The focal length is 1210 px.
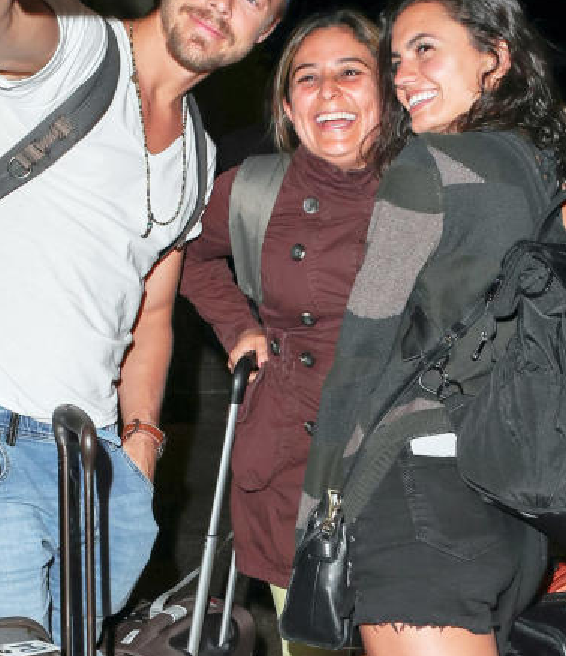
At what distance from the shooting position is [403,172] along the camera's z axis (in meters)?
2.12

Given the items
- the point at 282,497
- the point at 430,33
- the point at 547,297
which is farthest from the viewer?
the point at 282,497

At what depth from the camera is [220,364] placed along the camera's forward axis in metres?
8.81

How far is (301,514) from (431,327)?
0.42m

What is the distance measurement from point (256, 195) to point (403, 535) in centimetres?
114

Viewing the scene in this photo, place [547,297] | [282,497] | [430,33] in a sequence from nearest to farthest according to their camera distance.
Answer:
[547,297]
[430,33]
[282,497]

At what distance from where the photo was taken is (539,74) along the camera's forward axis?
231 cm

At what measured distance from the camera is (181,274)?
3.20 m

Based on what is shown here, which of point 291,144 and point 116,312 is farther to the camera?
point 291,144

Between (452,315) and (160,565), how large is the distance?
143 inches

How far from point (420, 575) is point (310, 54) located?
1.34 meters

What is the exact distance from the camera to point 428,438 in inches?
82.0

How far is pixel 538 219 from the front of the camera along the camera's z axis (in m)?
2.14

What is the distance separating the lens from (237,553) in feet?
9.60

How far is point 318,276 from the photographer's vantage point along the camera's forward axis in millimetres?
2779

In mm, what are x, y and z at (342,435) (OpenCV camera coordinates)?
(107, 195, 2200)

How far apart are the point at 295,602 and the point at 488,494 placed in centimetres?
43

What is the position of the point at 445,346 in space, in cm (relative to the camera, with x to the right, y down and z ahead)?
(28, 3, 210)

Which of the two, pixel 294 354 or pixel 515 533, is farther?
pixel 294 354

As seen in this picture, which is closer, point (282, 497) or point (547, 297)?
point (547, 297)

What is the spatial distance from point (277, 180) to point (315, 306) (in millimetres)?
361

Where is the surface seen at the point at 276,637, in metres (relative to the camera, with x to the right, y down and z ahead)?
(-0.03, 1.21, 4.68)

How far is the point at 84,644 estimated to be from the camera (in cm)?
244
